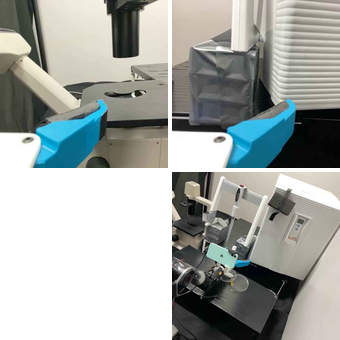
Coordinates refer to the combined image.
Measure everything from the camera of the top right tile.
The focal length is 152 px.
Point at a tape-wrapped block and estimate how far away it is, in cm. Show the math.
Pixel: (221, 87)
Edges: (219, 124), (225, 40)
Apparent size = sqrt((225 - 219)**2 + (124 - 40)**2) = 84 px
Actual size ~ 12.5 cm
Depth = focal length * actual size / apparent size = 152 * 12.5 / 84 = 22.6 cm
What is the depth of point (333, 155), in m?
0.393
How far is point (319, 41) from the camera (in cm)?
17.4
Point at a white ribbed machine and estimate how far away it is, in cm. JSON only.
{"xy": [325, 55], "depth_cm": 18.1}
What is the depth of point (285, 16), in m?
0.165
